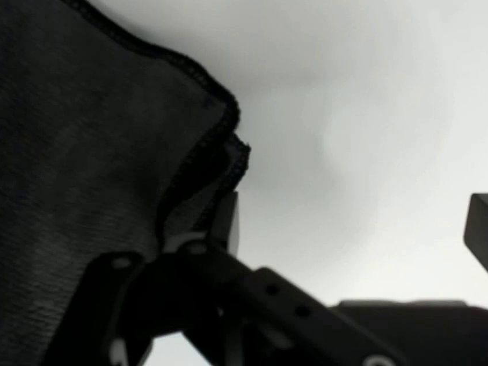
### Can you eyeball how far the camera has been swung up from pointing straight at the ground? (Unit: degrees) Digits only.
26

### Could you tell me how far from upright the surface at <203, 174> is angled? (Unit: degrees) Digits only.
84

